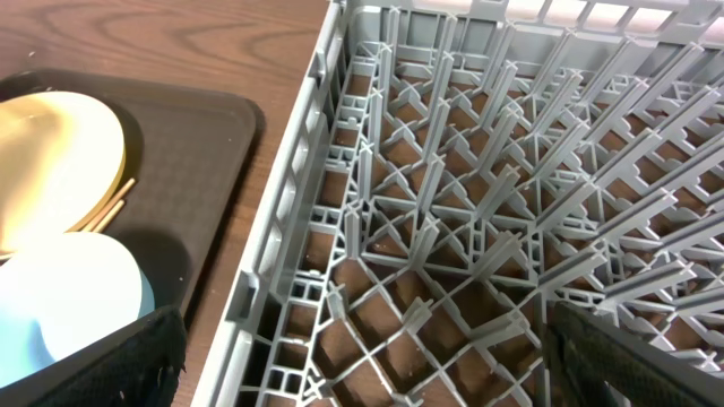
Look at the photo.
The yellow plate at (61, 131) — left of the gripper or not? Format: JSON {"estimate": true}
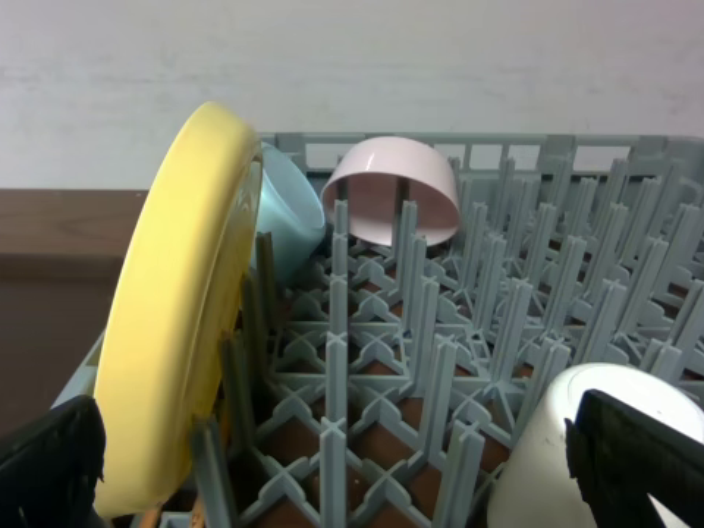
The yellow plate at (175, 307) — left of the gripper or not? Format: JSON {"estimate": true}
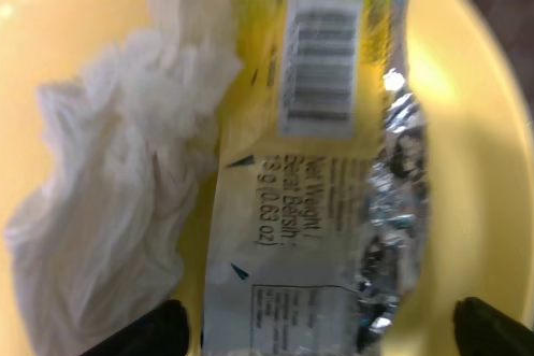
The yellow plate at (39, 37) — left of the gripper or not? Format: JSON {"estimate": true}
